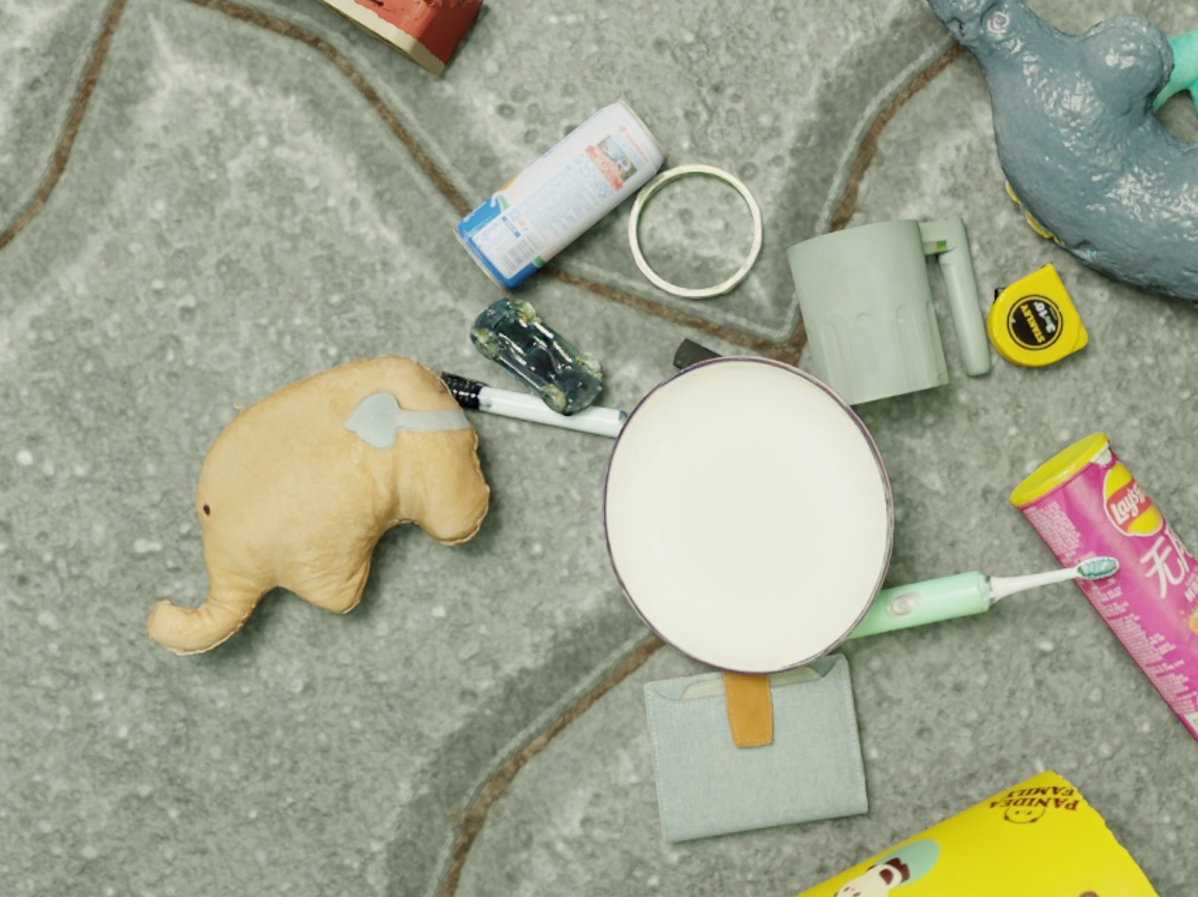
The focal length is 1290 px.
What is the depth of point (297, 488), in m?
0.752
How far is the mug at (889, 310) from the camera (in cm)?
80.5
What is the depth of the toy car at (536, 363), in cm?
81.5
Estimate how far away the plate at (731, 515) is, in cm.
79.0
